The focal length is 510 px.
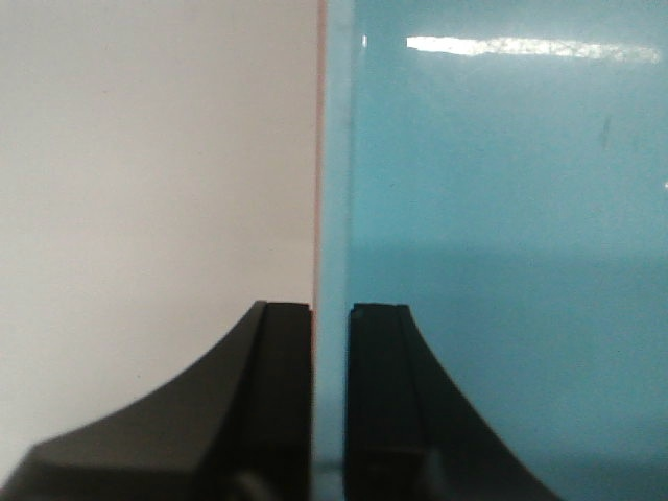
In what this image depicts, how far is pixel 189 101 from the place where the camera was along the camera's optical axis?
0.273 meters

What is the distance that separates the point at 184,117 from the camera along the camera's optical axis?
0.273m

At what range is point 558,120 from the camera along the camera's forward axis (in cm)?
17.9

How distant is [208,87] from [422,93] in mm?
135

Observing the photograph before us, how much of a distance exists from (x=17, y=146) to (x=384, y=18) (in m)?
0.205

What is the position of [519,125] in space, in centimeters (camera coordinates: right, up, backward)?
(6.8, 3.5, -17.9)

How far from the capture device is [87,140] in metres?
0.273

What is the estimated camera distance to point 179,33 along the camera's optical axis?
0.272m

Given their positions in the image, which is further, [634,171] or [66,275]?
[66,275]

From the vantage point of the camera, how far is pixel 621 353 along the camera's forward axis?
0.187 m

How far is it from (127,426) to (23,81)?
0.262 m

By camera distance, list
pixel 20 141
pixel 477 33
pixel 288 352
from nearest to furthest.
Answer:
pixel 288 352
pixel 477 33
pixel 20 141

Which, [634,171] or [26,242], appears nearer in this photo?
[634,171]

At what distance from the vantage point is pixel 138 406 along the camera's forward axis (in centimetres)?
7.2

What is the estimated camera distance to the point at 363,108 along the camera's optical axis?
18.4 cm

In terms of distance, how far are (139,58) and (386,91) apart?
0.507ft

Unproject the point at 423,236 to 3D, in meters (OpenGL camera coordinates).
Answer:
(0.037, -0.004, -0.188)

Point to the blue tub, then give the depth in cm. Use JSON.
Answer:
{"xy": [501, 209], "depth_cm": 18.3}
